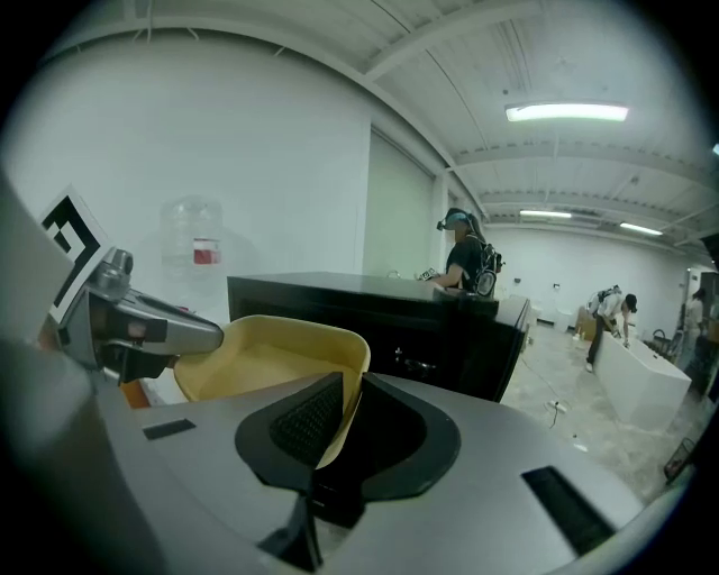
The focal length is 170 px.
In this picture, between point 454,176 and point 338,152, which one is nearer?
point 338,152

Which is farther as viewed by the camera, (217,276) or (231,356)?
(217,276)

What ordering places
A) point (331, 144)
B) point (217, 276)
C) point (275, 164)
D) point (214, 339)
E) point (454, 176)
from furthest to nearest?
point (454, 176)
point (331, 144)
point (275, 164)
point (217, 276)
point (214, 339)

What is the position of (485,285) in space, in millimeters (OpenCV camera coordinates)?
(881, -12, 1000)

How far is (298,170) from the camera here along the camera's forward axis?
899 mm

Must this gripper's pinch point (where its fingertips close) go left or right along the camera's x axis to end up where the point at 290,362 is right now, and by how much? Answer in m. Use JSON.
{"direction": "left", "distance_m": 0.060}

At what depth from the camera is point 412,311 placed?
0.172 meters

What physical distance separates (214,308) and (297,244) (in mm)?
591

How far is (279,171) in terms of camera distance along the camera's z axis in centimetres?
82.8

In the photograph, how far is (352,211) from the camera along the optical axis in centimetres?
122.9

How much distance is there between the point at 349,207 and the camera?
120.8cm

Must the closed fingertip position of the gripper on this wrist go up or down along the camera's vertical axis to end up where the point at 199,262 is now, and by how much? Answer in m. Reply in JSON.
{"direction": "up", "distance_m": 0.149}

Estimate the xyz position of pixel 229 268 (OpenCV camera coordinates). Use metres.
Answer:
(-0.669, -0.098, 0.766)

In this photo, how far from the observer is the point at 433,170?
80.48 inches

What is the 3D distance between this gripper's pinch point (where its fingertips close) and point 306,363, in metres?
0.067

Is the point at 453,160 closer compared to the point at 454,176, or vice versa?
the point at 453,160

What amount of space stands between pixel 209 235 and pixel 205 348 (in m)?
0.647

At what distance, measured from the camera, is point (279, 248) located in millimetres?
932

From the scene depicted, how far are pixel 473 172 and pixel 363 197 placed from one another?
2.534m

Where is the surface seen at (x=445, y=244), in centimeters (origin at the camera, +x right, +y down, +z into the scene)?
(135.2, -66.6, 238.8)

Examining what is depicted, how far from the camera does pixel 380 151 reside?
4.748 ft

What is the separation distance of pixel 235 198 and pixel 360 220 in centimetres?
88.2

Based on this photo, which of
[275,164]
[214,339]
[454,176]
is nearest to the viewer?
[214,339]

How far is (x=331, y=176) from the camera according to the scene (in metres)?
1.058

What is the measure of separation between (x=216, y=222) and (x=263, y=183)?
1.307 feet

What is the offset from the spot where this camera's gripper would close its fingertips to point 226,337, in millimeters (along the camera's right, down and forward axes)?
(-126, -2, 38)

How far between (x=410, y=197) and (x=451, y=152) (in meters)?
1.092
